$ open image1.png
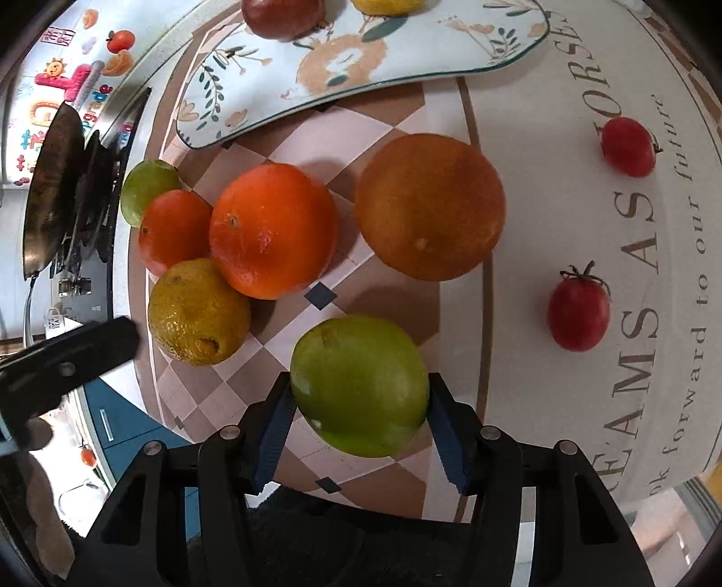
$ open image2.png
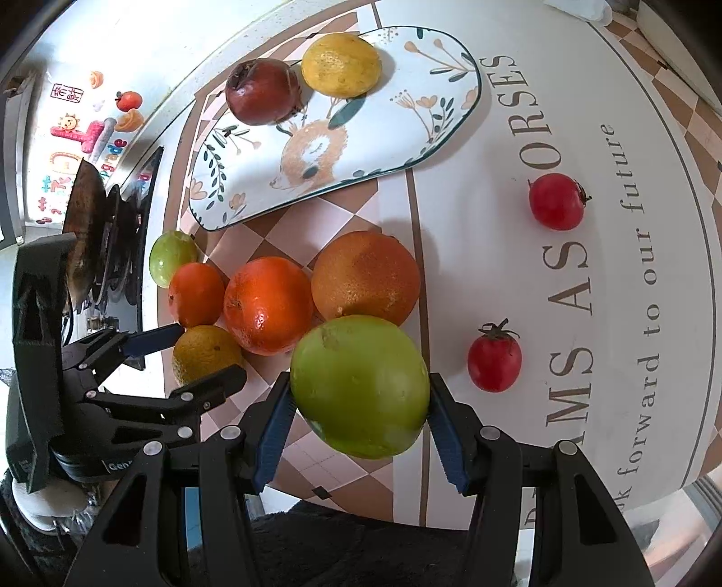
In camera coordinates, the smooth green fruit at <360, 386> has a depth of 86 mm.
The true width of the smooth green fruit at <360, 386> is 50 mm.
